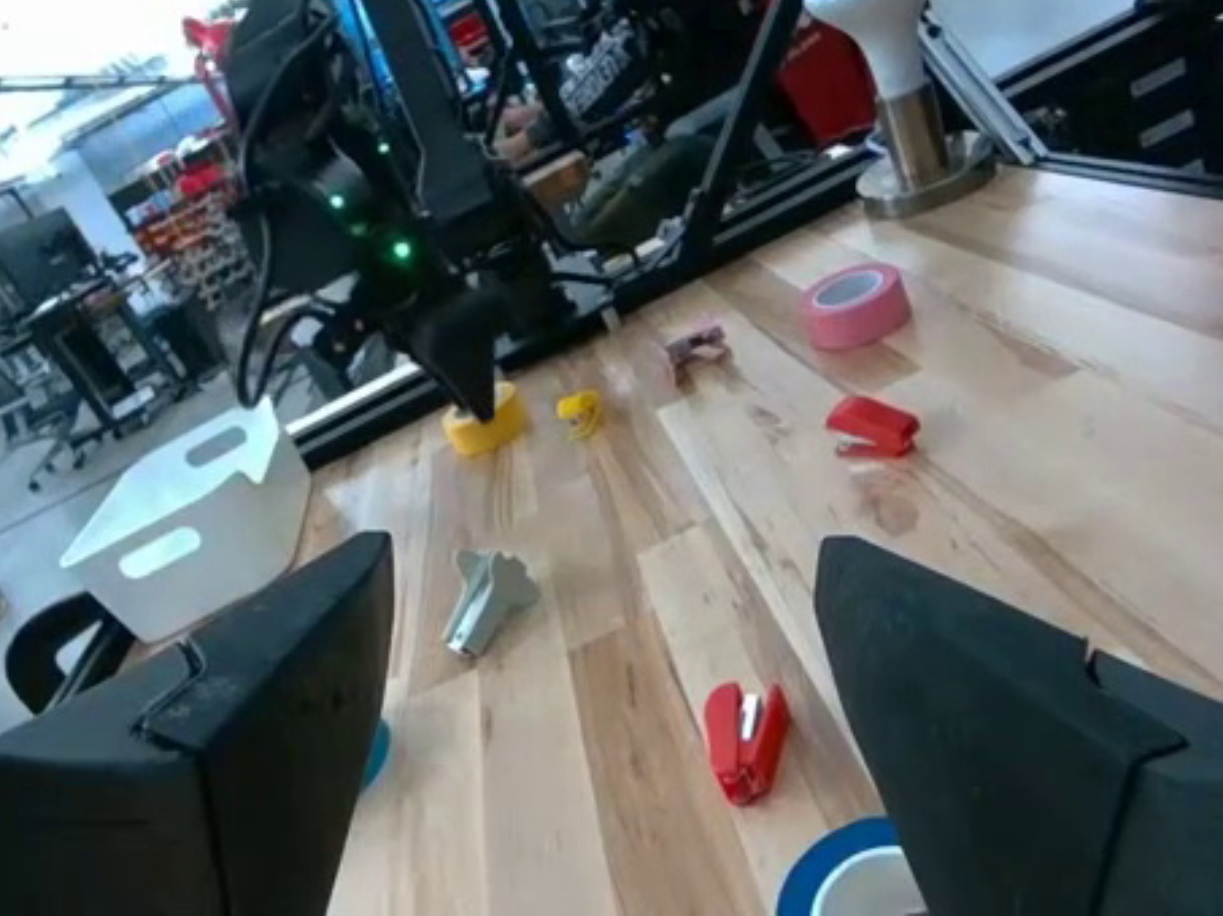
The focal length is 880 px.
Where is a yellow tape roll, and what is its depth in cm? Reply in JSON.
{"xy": [473, 439], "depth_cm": 63.8}
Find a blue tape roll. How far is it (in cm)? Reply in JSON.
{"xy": [835, 852], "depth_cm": 22.8}
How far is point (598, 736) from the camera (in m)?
0.34
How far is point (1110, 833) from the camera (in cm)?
6.1
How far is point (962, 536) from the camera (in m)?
0.34
